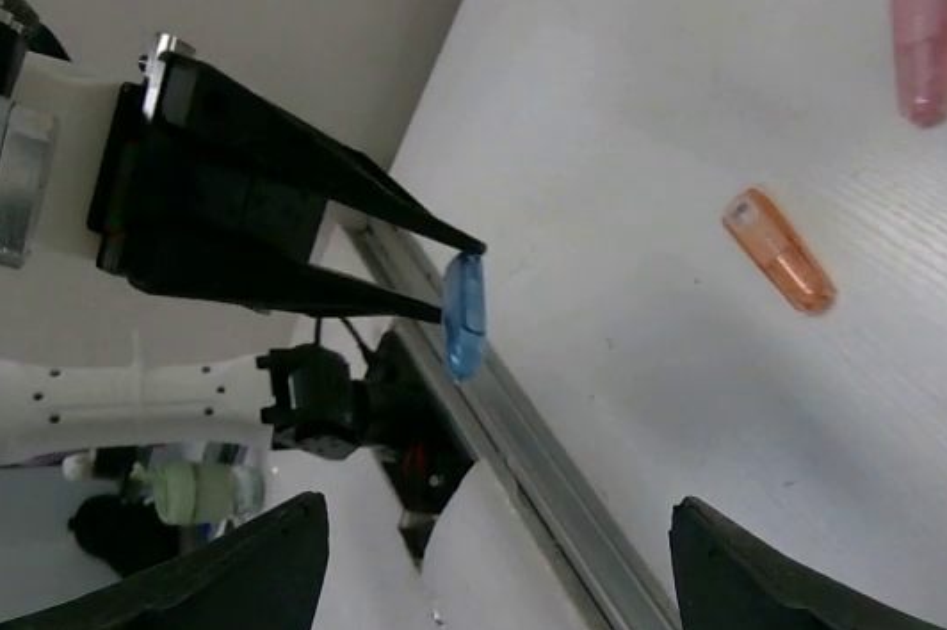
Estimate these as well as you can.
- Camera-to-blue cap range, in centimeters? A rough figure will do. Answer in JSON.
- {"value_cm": 25}
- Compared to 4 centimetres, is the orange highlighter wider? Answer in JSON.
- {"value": false}
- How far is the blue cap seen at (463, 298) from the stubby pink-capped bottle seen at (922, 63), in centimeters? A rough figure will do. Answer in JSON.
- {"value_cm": 26}
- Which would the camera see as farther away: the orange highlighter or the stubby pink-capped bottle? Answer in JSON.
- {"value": "orange highlighter"}
